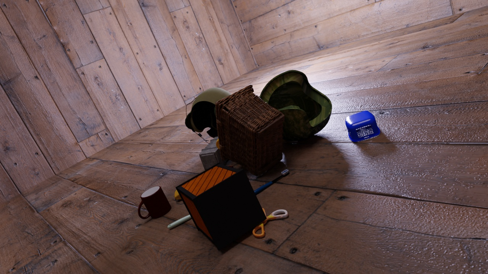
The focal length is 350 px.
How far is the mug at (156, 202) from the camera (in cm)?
116.6
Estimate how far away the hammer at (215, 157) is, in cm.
136.5
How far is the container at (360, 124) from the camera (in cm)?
112.2
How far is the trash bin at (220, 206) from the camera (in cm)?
89.7
